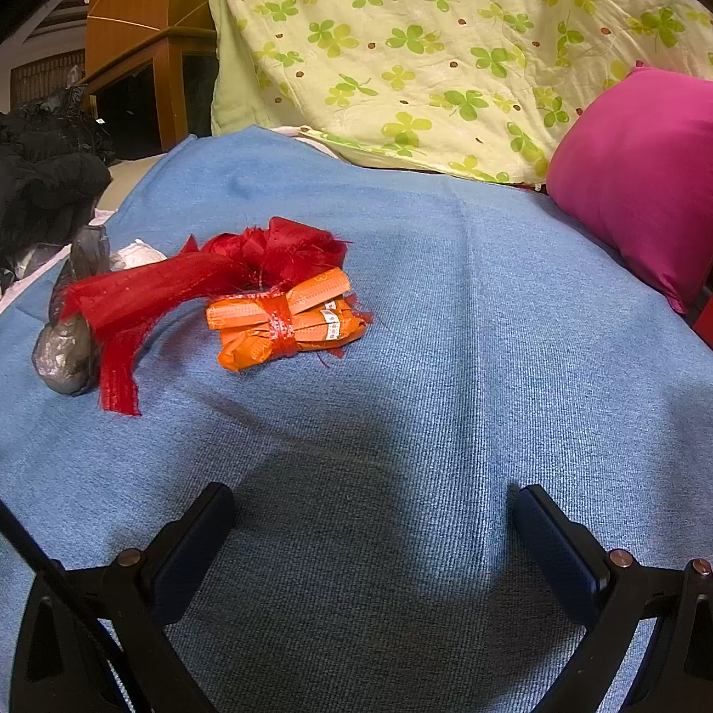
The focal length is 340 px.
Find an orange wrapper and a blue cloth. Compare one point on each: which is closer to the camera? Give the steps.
Orange wrapper: pixel (261, 328), depth ≈ 14.0 cm
Blue cloth: pixel (373, 580), depth ≈ 8.9 cm
Compare the depths: 8.9 < 14.0
Closer to the camera: blue cloth
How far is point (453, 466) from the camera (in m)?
0.114
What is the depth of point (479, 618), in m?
0.080
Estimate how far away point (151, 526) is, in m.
0.096
